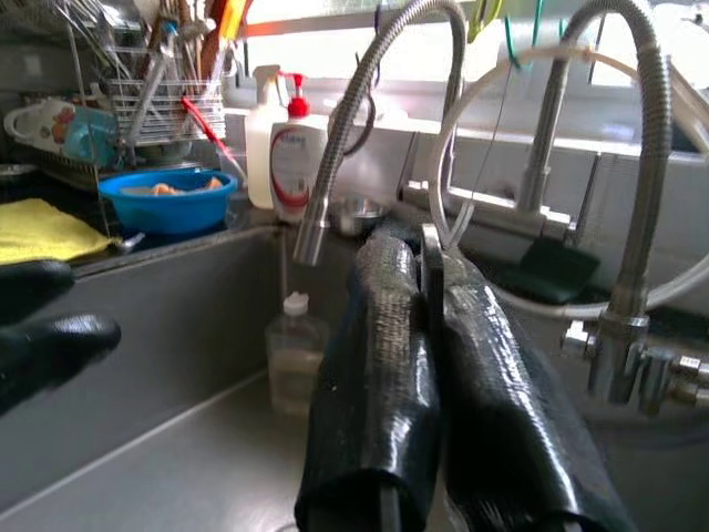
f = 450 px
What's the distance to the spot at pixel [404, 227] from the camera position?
The spot at pixel [404, 227] sits 52.4 cm from the camera.
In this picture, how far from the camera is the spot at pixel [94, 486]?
The camera is separated from the spot at pixel [94, 486] by 46.8 cm.
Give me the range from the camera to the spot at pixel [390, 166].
Looking through the camera, the spot at pixel [390, 166] is about 54.2 cm away.
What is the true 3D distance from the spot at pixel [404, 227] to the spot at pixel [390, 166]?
As the crow flies, the spot at pixel [404, 227] to the spot at pixel [390, 166] is 8.0 cm.
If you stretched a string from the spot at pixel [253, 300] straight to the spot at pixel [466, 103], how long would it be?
The distance from the spot at pixel [253, 300] to the spot at pixel [466, 103] is 37.7 cm.
